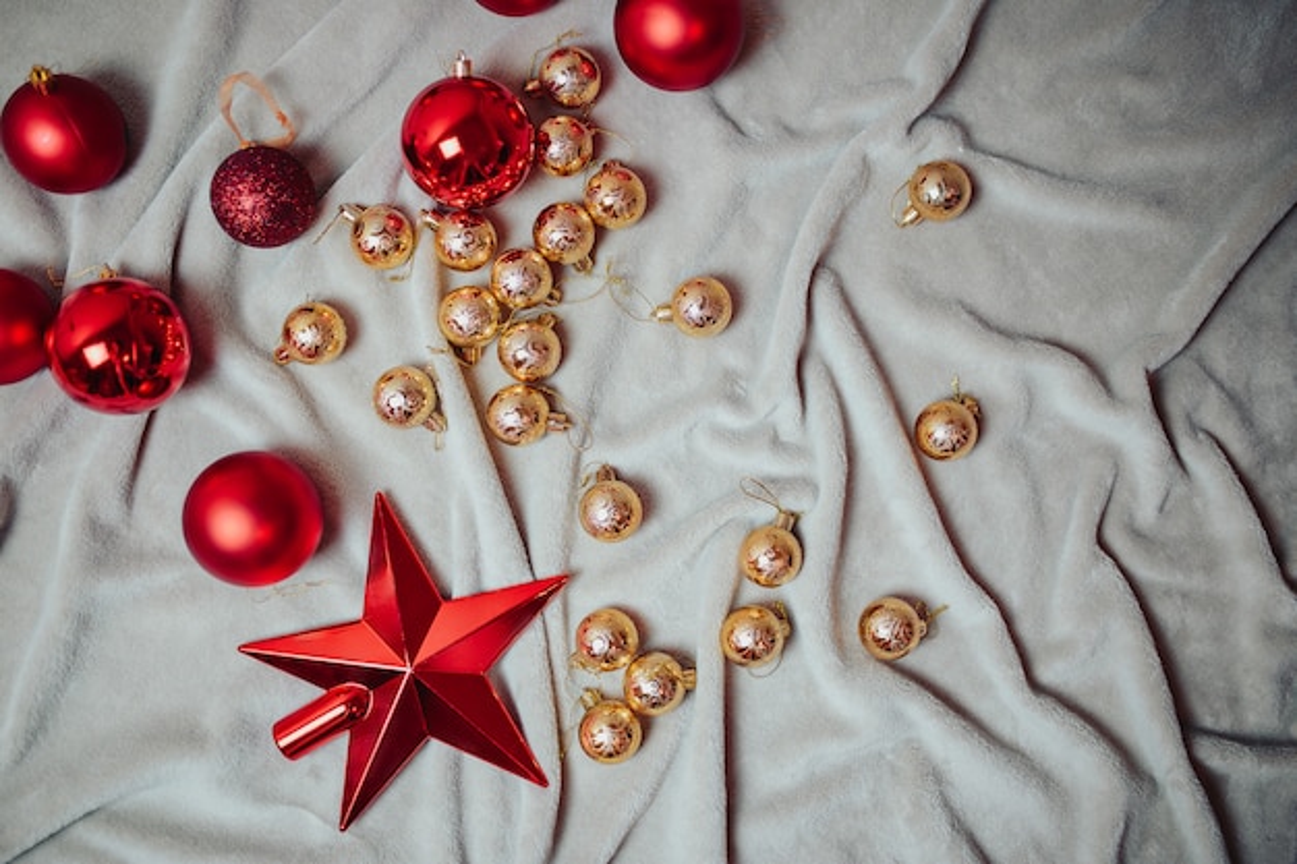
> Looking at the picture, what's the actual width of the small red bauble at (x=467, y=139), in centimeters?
I'd estimate 5.5 centimeters.
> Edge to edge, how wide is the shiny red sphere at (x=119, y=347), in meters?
I'd say 0.060 meters.
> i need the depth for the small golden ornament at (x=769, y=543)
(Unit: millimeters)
587 millimeters.
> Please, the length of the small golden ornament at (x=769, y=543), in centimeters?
I'd say 4.8 centimeters.
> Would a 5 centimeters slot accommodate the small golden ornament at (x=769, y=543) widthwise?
Yep.
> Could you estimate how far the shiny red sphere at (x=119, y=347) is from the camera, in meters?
Close to 0.540 meters.
